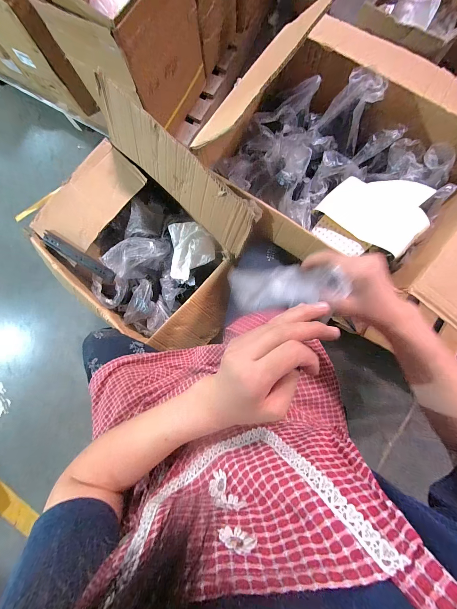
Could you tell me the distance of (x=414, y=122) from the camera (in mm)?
543

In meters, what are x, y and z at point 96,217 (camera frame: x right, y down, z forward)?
(-0.354, -0.234, 0.636)

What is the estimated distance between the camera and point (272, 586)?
0.162 metres

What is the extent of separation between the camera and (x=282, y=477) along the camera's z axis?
0.230 metres

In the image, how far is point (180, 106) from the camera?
97.6 centimetres

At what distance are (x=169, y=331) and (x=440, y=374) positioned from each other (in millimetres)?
545

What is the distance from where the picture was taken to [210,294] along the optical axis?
0.658m

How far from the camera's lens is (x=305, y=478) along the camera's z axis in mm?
224

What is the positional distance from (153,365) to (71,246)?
404mm

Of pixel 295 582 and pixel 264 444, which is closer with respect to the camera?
pixel 295 582

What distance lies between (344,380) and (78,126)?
1.696 m

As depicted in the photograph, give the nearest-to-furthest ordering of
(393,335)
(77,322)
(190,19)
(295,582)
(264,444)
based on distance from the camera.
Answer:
(295,582) → (264,444) → (393,335) → (190,19) → (77,322)

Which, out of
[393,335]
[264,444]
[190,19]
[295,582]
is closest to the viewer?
[295,582]

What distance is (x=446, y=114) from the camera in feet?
1.622

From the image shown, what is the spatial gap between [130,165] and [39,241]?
12.99 inches

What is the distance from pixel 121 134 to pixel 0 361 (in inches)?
47.70

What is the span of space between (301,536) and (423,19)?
53.69 inches

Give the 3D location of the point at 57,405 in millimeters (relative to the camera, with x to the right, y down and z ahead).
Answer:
(-840, 494, 1177)

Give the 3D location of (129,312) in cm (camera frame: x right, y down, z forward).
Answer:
(-28.9, 2.2, 69.9)

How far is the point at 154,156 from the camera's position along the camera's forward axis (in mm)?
560

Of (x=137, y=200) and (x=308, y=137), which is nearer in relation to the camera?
(x=308, y=137)

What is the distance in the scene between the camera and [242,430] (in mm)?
307

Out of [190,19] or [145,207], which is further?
[190,19]
